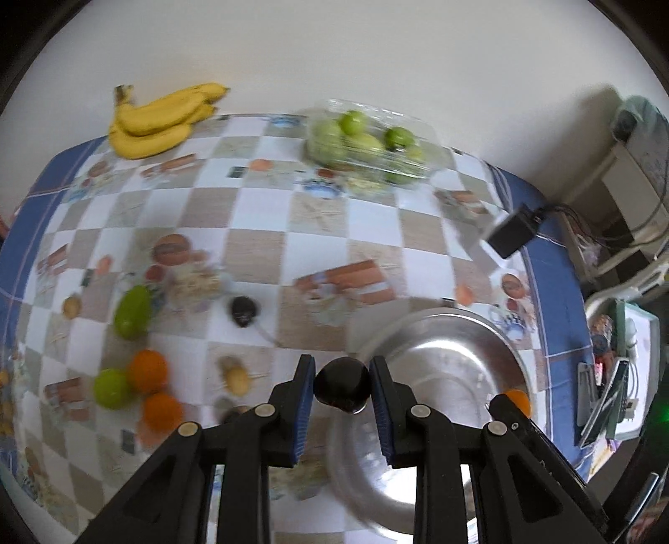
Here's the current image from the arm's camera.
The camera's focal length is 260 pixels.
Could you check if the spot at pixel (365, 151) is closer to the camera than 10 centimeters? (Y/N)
N.
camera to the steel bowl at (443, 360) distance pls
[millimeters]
The depth is 251 millimeters.
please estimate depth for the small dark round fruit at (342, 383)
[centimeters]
Roughly 11.2 centimeters from the viewpoint.
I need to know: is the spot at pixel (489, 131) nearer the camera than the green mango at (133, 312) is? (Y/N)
N.
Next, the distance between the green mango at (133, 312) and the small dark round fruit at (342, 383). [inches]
Around 8.2 inches, point to point.
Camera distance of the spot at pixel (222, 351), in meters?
About 0.218 meters from the camera.
